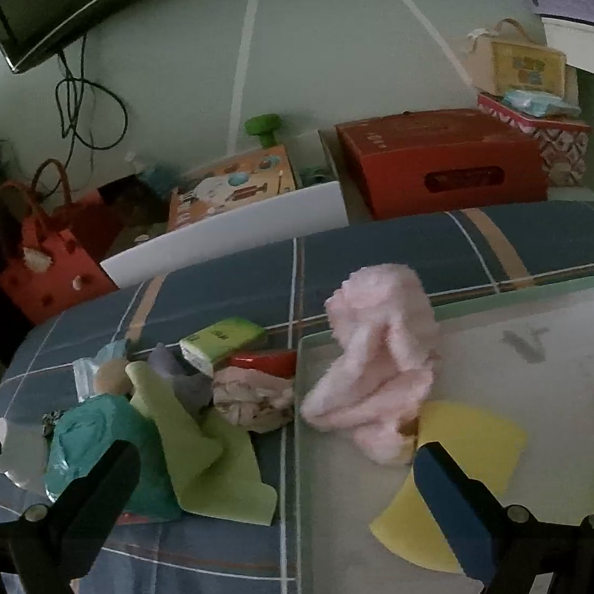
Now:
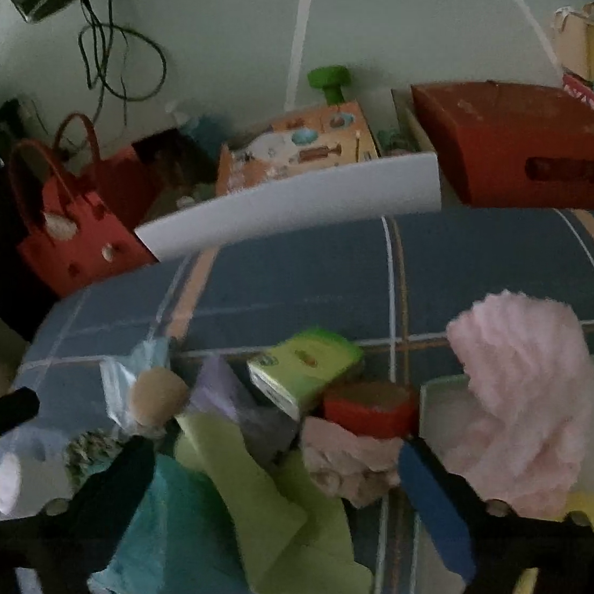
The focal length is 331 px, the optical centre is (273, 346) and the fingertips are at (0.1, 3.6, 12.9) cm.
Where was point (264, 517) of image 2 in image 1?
[188, 443]
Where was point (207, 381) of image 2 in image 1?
[152, 361]
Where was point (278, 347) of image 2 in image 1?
[202, 330]
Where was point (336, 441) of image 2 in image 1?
[233, 377]
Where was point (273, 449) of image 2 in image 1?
[199, 404]
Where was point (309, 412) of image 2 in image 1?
[219, 367]
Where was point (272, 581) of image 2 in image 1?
[196, 498]
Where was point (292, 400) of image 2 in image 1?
[208, 361]
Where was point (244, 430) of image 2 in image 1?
[176, 387]
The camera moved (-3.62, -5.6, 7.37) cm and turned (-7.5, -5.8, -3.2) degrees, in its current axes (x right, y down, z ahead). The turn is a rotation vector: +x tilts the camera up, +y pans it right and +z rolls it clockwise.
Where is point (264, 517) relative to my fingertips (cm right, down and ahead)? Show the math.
Match in image 1: (188, 443)
Lens distortion: too large to triangulate
Depth by eye ≈ 15.6 cm
Right of the camera ≈ -0.5 cm
Down from the camera ≈ 8.9 cm
From the fingertips = (right, down, depth) - fingertips = (-0.5, 8.9, 15.6) - (0.1, 3.6, 12.9) = (-0.6, 5.3, 2.7) cm
Between the fingers? no
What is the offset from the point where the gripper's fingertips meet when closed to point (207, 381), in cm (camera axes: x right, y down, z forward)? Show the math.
Match in image 1: (152, 361)
Lens distortion: small
With the camera's turn undone = (152, 361) rotated by (7.5, 5.8, 3.2) degrees = (189, 312)
Parallax in y = 312 - 381 = -69 px
Pixels from centre = 312 - 346 = -34 px
Depth = (focal length × move down - pixels from centre × move ahead) / parallax = (331 × (-5.6) - (-34) × 7.37) / (-69) = (-1853.6 - (-250.58)) / (-69) = -1603.02 / (-69) = 23.2 cm
Right of the camera = (x - centre x) × depth / focal length = (207 - 273) × 23.2 / 331 = -4.6 cm
Down from the camera = (y - centre y) × depth / focal length = (381 - 346) × 23.2 / 331 = 2.5 cm
From the fingertips = (right, down, depth) - fingertips = (-4.6, 2.5, 23.2) - (0.1, 3.6, 12.9) = (-4.7, -1.1, 10.3) cm
Between the fingers? no
